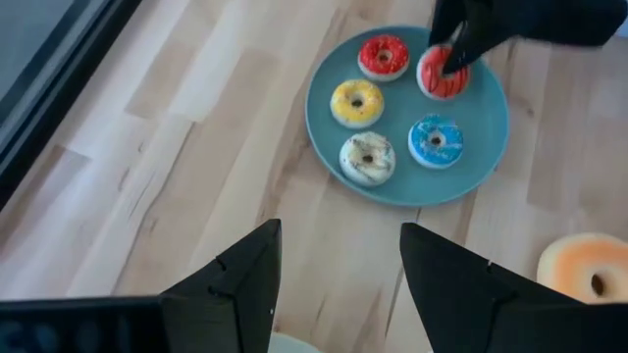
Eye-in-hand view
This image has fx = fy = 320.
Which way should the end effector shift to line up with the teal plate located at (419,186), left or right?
right
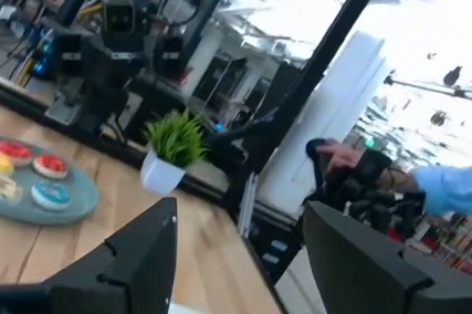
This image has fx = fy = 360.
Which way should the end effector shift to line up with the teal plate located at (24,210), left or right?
left
